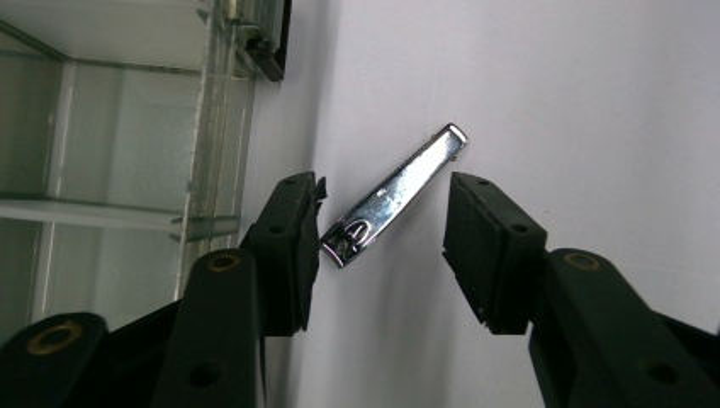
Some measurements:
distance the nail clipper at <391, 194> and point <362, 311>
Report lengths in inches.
1.5
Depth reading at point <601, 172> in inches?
4.7
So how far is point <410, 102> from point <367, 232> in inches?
1.8
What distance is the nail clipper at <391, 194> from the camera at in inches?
4.4
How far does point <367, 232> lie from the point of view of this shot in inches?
4.3
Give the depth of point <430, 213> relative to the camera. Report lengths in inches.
4.7
